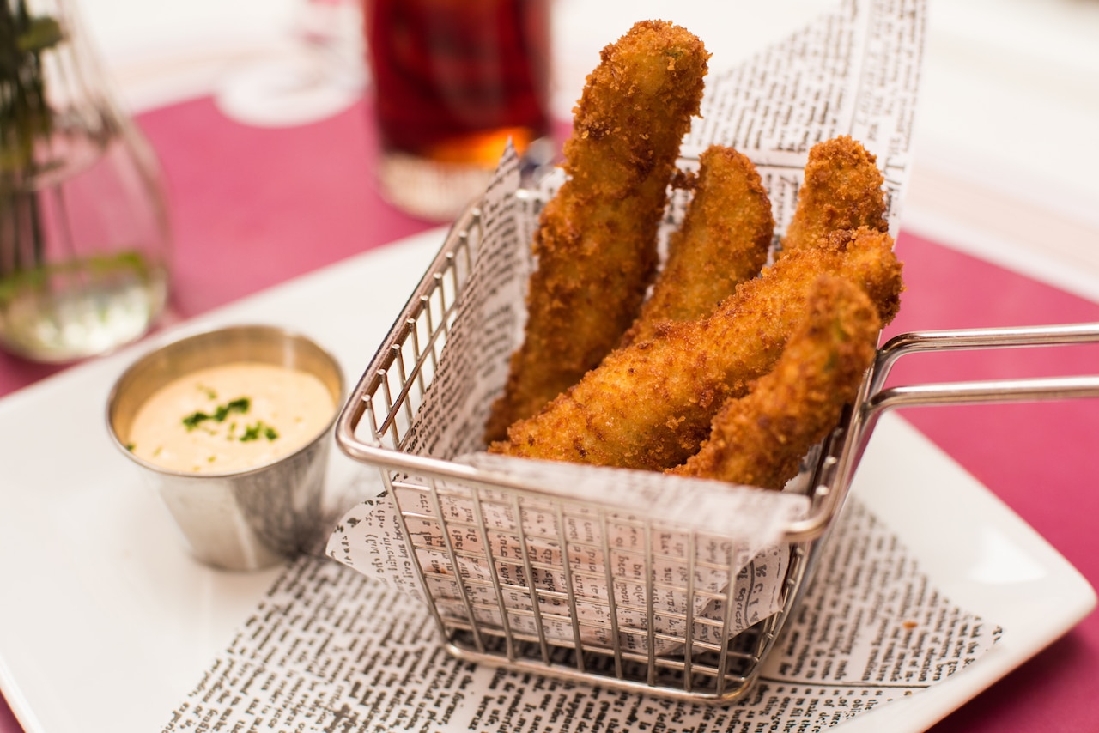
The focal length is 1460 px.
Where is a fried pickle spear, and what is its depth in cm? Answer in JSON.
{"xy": [604, 212], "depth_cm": 35.6}
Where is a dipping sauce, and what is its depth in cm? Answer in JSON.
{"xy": [230, 419], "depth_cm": 37.7}
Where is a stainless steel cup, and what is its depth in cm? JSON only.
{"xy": [243, 494], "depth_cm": 35.4}
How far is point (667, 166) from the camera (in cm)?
35.4
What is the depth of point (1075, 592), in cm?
34.0
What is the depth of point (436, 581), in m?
0.334
